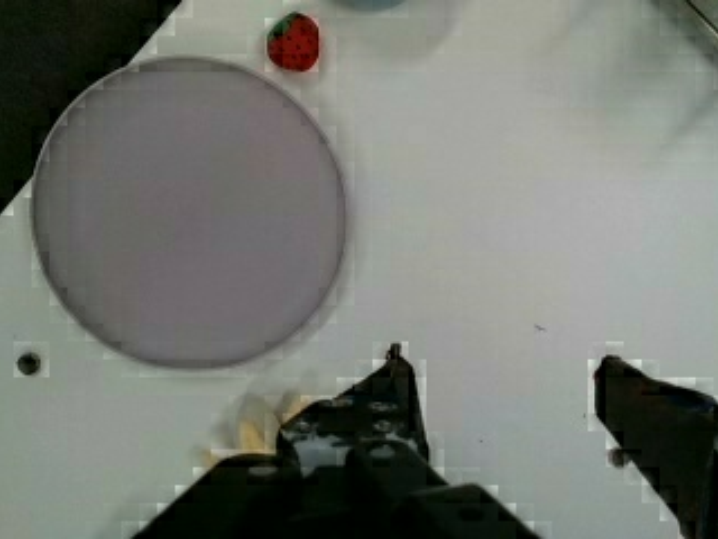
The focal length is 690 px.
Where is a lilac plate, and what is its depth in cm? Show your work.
Pixel: (189, 209)
Endpoints: (32, 212), (346, 212)
Size in pixels = 346 - 32 = 314 px
Physical size ≈ 23.1 cm
Depth = focal length * physical size / size in pixels = 690 * 23.1 / 314 = 50.8 cm
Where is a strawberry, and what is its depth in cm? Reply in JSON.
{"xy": [292, 41], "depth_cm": 52.9}
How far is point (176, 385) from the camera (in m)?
0.547
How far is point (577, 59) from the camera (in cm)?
54.8
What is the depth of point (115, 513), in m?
0.547
